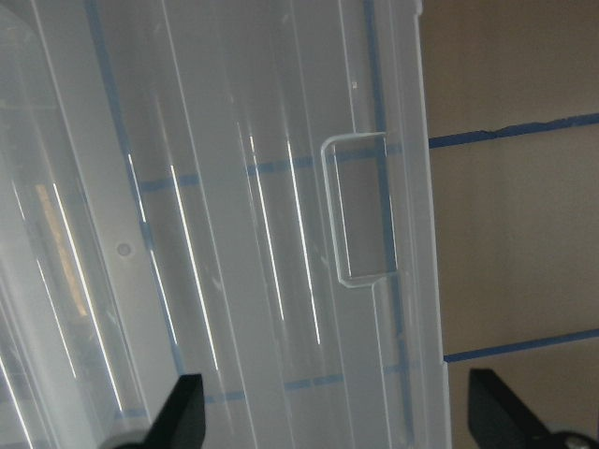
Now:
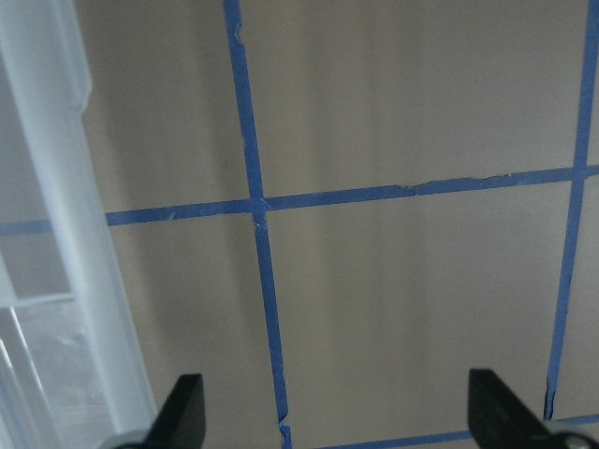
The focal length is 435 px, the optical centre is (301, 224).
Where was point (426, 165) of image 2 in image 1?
[504, 113]
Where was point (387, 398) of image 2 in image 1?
[480, 310]
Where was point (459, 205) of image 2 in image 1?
[529, 144]
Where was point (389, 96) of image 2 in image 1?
[476, 63]
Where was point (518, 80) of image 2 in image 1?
[567, 47]
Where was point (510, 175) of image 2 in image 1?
[566, 119]
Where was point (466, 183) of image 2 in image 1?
[534, 127]
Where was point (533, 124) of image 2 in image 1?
[580, 79]
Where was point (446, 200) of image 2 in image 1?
[520, 140]
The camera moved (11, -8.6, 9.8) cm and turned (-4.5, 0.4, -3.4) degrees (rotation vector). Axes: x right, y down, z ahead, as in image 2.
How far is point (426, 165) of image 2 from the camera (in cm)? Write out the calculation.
Match in image 1: (504, 113)
Lens distortion: small
Corrected for the turn = (504, 113) rotated by (4.5, -0.4, 3.4) degrees = (512, 89)
Disparity in x = 512 - 426 = 86 px
Pixels from centre = 512 - 301 = 211 px
Depth = (focal length × move right - pixels from centre × move ahead) / disparity = (435 × 11 - 211 × 9.8) / 86 = (4785 - 2067.8) / 86 = 2717.2 / 86 = 31.6 cm
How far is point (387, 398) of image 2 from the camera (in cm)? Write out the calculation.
Match in image 1: (480, 310)
Lens distortion: small
Corrected for the turn = (480, 310) rotated by (4.5, -0.4, 3.4) degrees = (470, 285)
Disparity in y = 285 - 398 = -113 px
Pixels from centre = 285 - 224 = 61 px
Depth = (focal length × move down - pixels from centre × move ahead) / disparity = (435 × (-8.6) - 61 × 9.8) / (-113) = (-3741 - 597.8) / (-113) = -4338.8 / (-113) = 38.4 cm
